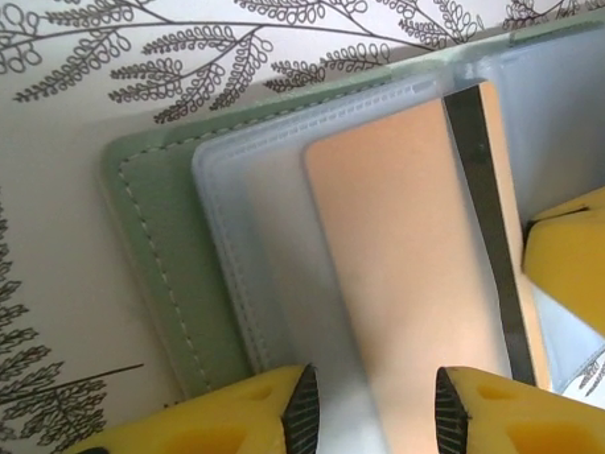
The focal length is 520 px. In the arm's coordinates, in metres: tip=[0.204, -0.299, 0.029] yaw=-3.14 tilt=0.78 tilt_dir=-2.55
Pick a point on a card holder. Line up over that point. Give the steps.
Card holder: at (151, 240)
Where the gripper would land: (346, 374)
Error right in the image ≈ -0.035 m
Error up in the image ≈ 0.029 m
Image right, in the arm's axes = (cos(yaw), sin(yaw)) = (cos(-3.14), sin(-3.14)) = (-1.000, -0.002)
Image up, in the arm's axes = (-sin(yaw), cos(yaw)) = (0.002, -1.000)
Move = error right · image right + error up · image up = -0.035 · (-1.000, -0.002) + 0.029 · (0.002, -1.000) = (0.035, -0.029) m
New position = tip + move = (0.204, -0.299) + (0.035, -0.029) = (0.239, -0.328) m
Length of the move = √(0.035² + (-0.029)²) = 0.045 m
Lined up already (within 0.02 m)? 0.045 ≥ 0.02, so no
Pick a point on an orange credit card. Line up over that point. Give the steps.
Orange credit card: at (395, 267)
Where the gripper would land: (346, 374)
Error right in the image ≈ 0.012 m
Error up in the image ≈ 0.020 m
Image right, in the arm's axes = (cos(yaw), sin(yaw)) = (cos(-3.14), sin(-3.14)) = (-1.000, -0.002)
Image up, in the arm's axes = (-sin(yaw), cos(yaw)) = (0.002, -1.000)
Move = error right · image right + error up · image up = 0.012 · (-1.000, -0.002) + 0.020 · (0.002, -1.000) = (-0.012, -0.020) m
New position = tip + move = (0.204, -0.299) + (-0.012, -0.020) = (0.192, -0.319) m
Length of the move = √((-0.012)² + (-0.020)²) = 0.023 m
Lined up already (within 0.02 m)? 0.023 ≥ 0.02, so no
